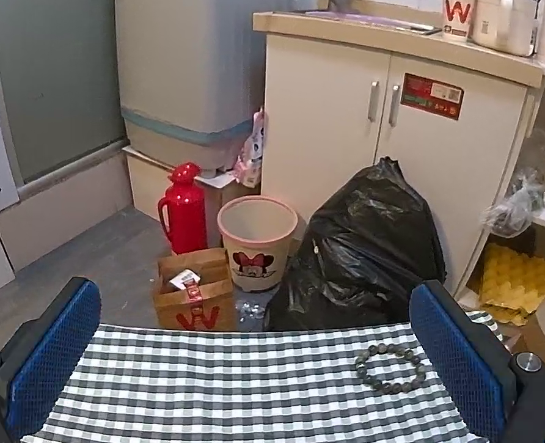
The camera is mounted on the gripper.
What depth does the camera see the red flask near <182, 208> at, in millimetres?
approx. 1093 mm
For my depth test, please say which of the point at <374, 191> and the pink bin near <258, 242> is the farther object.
the pink bin near <258, 242>
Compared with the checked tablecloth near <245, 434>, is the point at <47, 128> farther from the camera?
yes
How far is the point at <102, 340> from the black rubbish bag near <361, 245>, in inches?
approx. 26.3 in
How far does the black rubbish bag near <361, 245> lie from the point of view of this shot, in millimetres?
approx. 918 mm
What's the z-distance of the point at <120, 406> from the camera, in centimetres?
approx. 34.6 cm
